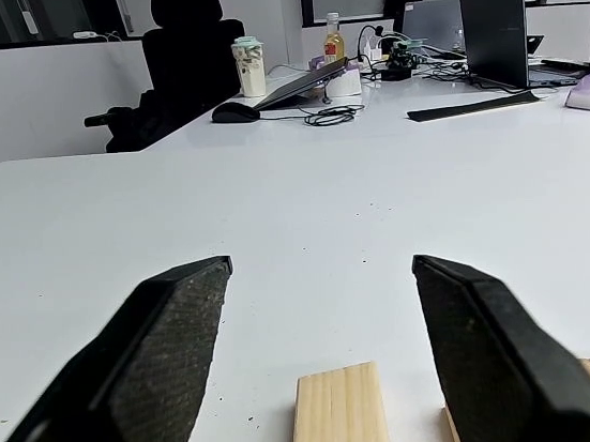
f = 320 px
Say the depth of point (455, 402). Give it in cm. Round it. approximately 7 centimetres
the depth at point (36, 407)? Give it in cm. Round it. approximately 5 centimetres
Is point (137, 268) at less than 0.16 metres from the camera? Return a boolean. false
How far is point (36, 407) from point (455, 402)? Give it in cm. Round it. approximately 8 centimetres
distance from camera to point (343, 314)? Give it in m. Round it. approximately 0.20 metres
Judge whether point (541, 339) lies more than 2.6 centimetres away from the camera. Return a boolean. true
